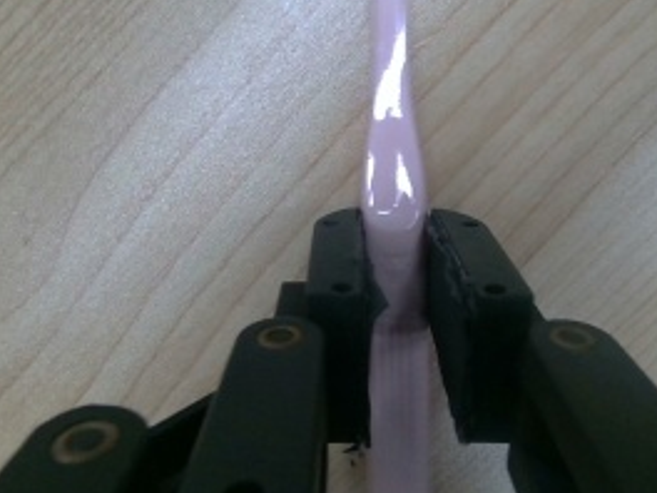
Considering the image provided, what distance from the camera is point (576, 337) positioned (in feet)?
0.239

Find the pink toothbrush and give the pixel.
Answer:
(389, 153)

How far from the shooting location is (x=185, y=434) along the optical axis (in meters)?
0.070

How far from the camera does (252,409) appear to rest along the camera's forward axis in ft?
0.203

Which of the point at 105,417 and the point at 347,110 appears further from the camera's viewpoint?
the point at 347,110

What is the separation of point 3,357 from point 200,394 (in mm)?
41

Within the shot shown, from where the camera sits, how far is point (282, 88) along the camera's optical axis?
0.347ft

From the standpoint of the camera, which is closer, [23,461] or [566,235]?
[23,461]

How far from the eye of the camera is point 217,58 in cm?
10.5

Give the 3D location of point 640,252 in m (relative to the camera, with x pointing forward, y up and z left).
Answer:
(0.109, -0.001, -0.065)

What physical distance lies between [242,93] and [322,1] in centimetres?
2.3

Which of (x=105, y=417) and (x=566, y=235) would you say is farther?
(x=566, y=235)

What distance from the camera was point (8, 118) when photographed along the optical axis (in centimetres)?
10.8

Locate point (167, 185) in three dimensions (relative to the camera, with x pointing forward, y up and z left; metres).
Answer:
(0.109, 0.012, 0.031)

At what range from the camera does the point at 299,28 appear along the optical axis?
0.104m

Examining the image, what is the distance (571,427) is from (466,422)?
0.023m

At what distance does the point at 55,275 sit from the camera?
0.112 meters

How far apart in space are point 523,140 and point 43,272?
100mm
